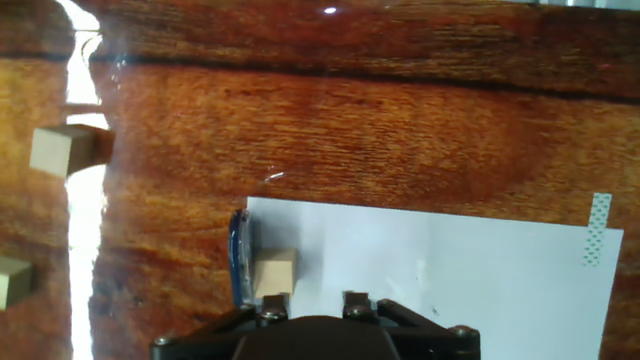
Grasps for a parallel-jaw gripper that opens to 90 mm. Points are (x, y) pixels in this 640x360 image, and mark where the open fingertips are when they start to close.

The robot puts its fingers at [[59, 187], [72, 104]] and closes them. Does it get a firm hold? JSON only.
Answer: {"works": true}

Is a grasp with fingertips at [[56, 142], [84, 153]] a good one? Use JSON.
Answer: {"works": false, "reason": "too_narrow"}

